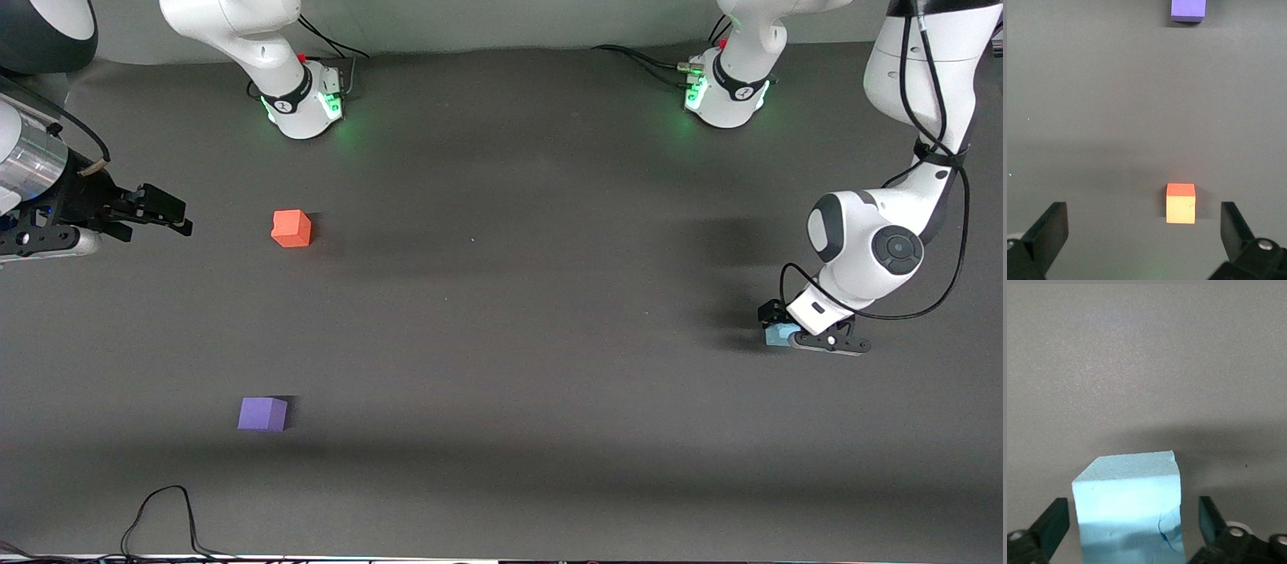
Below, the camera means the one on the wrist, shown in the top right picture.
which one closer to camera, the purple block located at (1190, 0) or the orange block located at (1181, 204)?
purple block
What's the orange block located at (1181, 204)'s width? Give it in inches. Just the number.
2.4
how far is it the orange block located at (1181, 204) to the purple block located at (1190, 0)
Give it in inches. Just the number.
15.7
